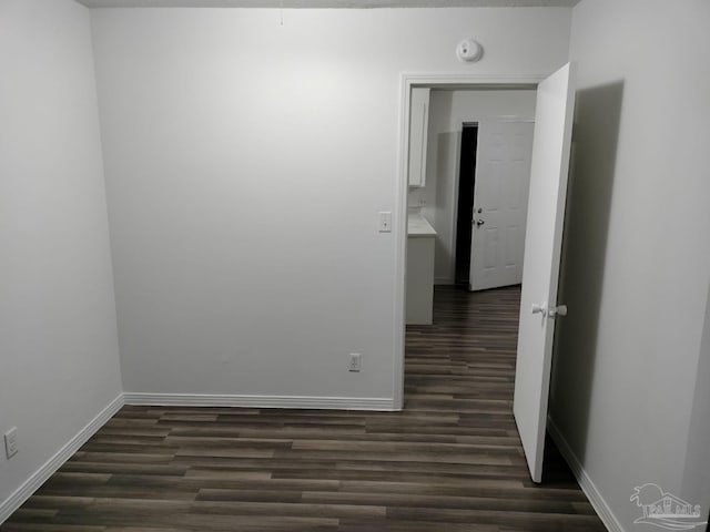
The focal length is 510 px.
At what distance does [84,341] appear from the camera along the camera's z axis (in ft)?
9.46

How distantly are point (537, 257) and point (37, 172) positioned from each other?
2.52 meters

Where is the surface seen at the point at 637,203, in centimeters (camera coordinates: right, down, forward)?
(112, -25, 200)

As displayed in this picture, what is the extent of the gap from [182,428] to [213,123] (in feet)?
6.00

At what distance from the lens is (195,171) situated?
3.01 metres

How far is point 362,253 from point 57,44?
195cm

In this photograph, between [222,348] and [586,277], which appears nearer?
[586,277]

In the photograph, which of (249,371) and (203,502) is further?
(249,371)

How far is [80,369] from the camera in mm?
2844

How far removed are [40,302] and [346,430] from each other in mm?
1783

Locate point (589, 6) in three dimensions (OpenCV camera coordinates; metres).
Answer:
(1.17, -1.30, 2.53)

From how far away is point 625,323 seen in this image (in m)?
2.08

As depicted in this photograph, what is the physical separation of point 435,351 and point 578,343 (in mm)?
1751

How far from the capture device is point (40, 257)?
2.48 meters

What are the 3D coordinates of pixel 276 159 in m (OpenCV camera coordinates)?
(-0.46, -0.63, 2.99)

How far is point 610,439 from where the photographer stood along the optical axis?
221 cm

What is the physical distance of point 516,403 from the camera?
3076mm

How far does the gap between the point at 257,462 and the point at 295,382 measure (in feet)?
2.17

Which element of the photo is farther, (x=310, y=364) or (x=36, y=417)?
(x=310, y=364)

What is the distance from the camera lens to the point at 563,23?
2795 millimetres

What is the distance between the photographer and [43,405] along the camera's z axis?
2537 mm
